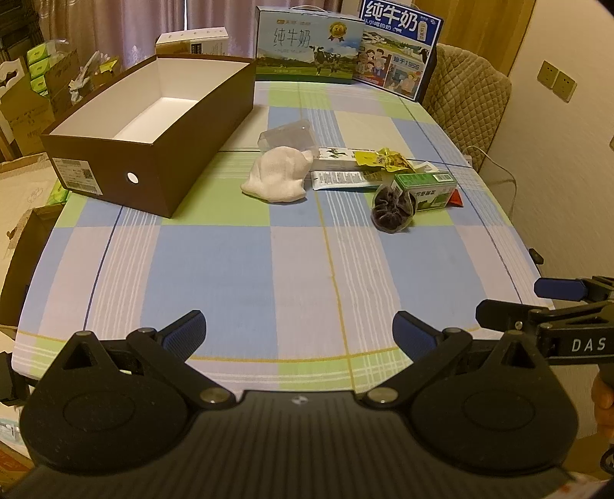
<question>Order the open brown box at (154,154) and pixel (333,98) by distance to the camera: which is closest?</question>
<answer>the open brown box at (154,154)</answer>
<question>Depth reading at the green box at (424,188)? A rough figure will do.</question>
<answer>38 cm</answer>
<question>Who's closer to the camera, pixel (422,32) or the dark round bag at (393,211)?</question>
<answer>the dark round bag at (393,211)</answer>
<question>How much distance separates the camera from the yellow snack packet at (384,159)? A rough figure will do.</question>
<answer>43 cm</answer>
